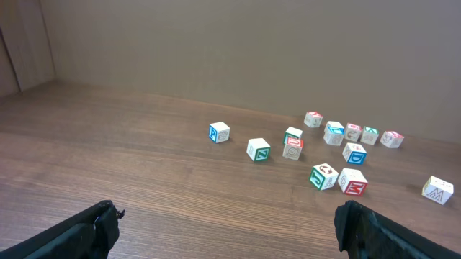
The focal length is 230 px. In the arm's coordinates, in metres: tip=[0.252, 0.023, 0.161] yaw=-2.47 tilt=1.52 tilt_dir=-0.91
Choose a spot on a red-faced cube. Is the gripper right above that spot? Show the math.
Red-faced cube: at (353, 182)
Where the gripper would land: below the picture
Offset right in the picture ≈ 0.217 m
Offset up in the picture ≈ 0.218 m
Picture right, in the arm's axes = (cos(yaw), sin(yaw)) = (cos(-2.47), sin(-2.47)) = (-0.783, -0.622)
Picture up, in the arm's axes = (-sin(yaw), cos(yaw)) = (0.622, -0.783)
Move = offset right × picture right + offset up × picture up = 0.217 × (-0.783, -0.622) + 0.218 × (0.622, -0.783) = (-0.034, -0.306) m
New position = tip + move = (0.252, 0.023) + (-0.034, -0.306) = (0.218, -0.283) m
Length of the move = √((-0.034)² + (-0.306)²) = 0.308 m
Lined up (within 0.02 m)? 0.308 ≥ 0.02, so no
